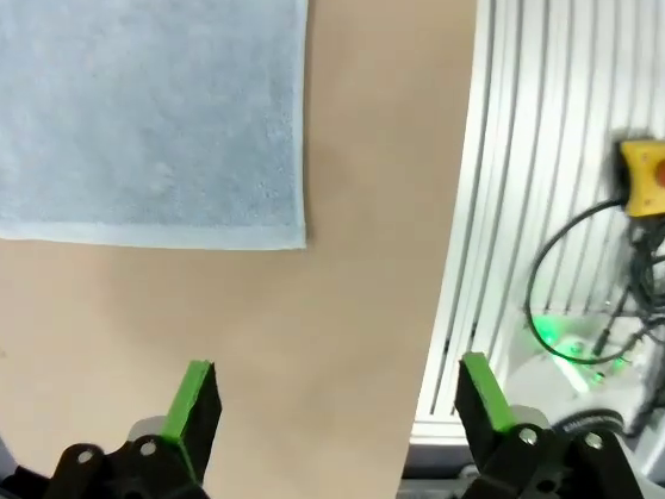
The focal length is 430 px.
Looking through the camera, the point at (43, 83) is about 291 millimeters away.
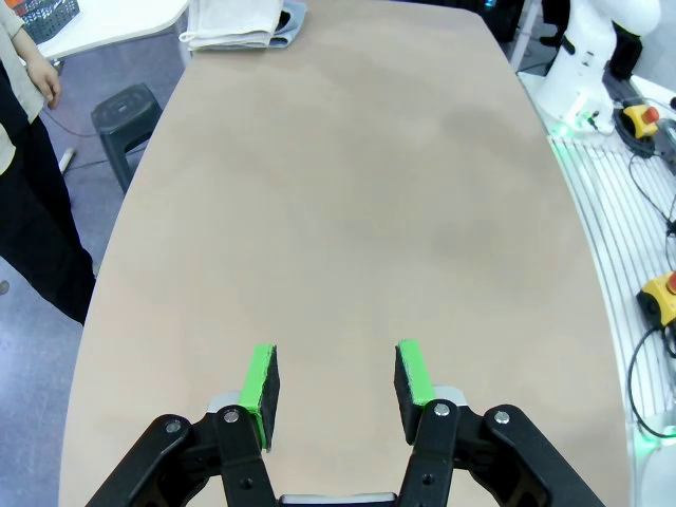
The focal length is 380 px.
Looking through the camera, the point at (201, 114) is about 523 millimeters away.
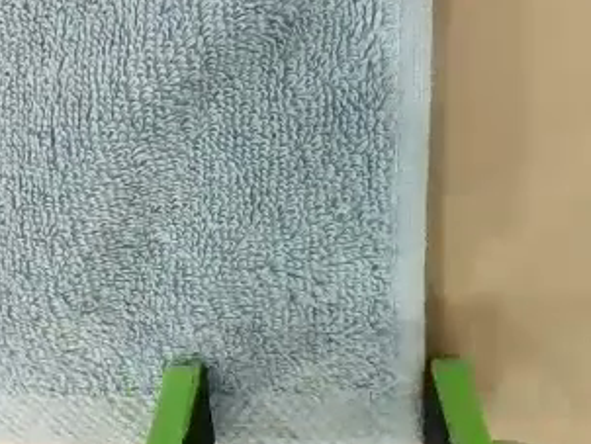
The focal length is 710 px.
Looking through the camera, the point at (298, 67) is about 128 millimeters away.
